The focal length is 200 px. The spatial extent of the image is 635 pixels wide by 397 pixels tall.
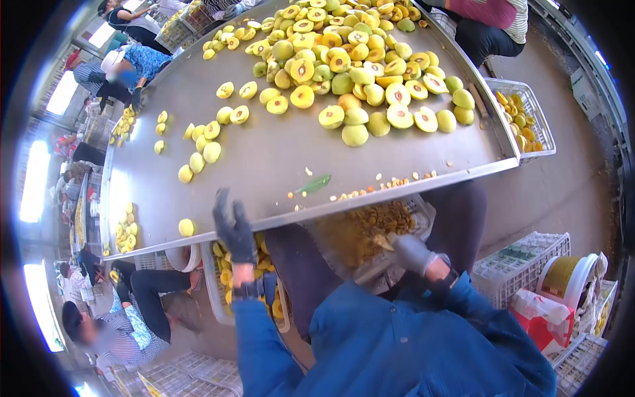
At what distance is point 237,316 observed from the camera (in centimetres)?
32.6

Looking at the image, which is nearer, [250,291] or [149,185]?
[250,291]

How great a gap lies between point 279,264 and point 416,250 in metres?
0.34

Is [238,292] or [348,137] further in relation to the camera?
[348,137]

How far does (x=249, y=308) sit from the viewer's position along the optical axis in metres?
0.33

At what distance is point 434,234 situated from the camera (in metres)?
0.43

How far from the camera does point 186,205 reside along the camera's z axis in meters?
0.60

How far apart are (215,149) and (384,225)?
636 millimetres

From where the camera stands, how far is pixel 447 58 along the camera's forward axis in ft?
1.48

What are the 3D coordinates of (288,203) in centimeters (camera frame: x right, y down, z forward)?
(-9.5, -0.3, 50.0)

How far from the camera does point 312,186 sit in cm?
49.0

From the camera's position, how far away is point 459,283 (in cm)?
32.3

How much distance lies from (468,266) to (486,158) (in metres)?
0.28

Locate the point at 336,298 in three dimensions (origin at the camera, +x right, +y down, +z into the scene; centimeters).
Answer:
(2.4, 22.2, 45.1)

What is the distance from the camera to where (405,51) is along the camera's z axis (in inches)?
16.98

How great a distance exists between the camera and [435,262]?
363 mm

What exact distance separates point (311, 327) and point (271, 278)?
0.584 ft

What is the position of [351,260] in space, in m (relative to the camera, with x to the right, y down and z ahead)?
(0.093, 0.208, 0.742)

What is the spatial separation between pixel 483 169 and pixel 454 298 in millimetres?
285

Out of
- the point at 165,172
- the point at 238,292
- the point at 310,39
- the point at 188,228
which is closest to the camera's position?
the point at 238,292

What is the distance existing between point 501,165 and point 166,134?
1222 mm

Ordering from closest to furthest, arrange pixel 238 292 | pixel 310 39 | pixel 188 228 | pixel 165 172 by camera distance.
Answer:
pixel 238 292, pixel 310 39, pixel 188 228, pixel 165 172
